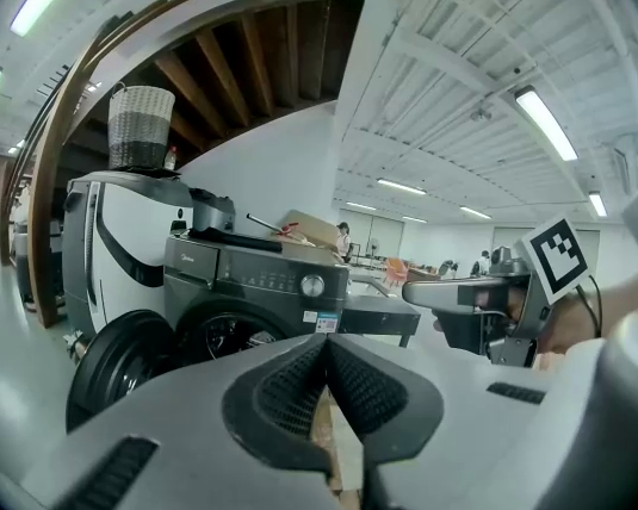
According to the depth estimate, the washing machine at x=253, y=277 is 50.0 cm from the camera.
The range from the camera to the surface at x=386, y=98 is 154.2 cm.
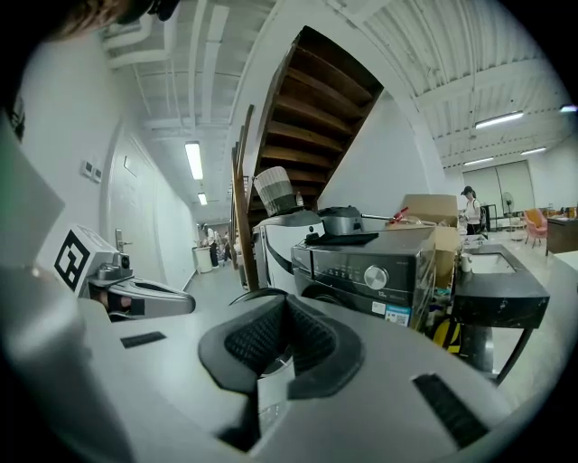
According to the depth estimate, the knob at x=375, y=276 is 32.8 cm from the camera.
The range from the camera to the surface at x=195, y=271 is 346.0 cm.
